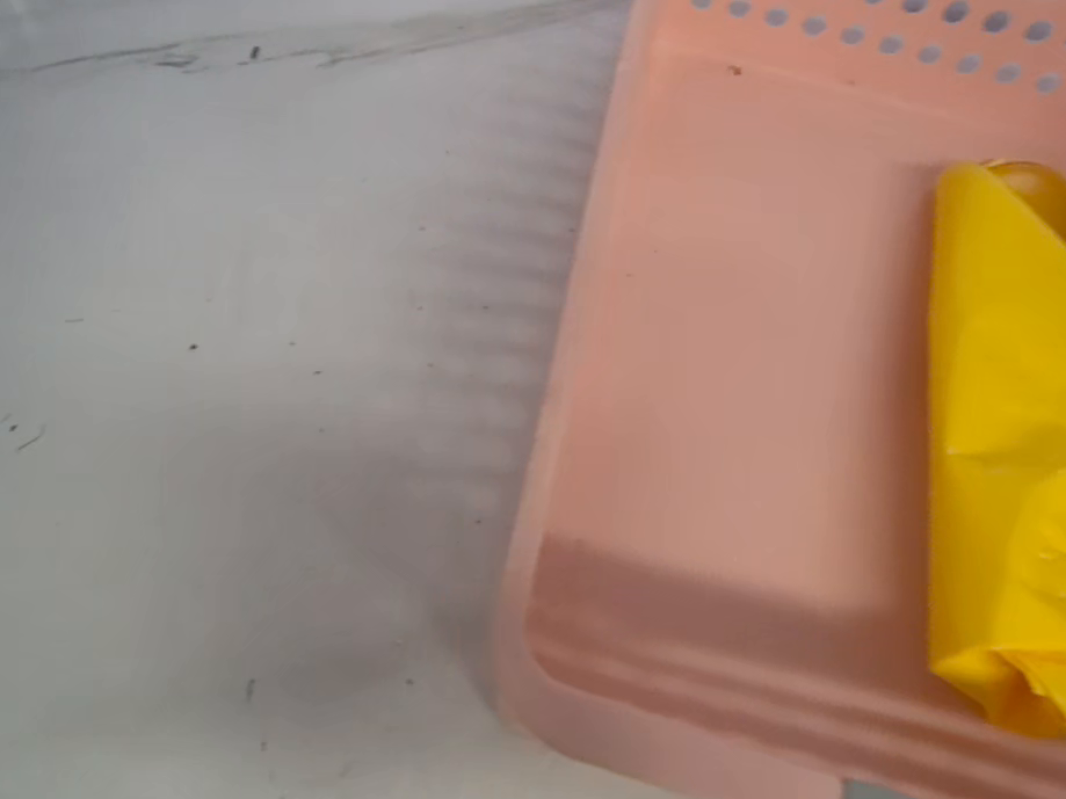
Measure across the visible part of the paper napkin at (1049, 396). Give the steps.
Actual size ≈ 18.3 cm
Edges: (1049, 171), (1049, 739)
Apparent size = 739 − 171 = 568 px
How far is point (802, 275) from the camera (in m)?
0.280
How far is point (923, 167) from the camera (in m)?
0.303
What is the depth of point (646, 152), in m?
0.297
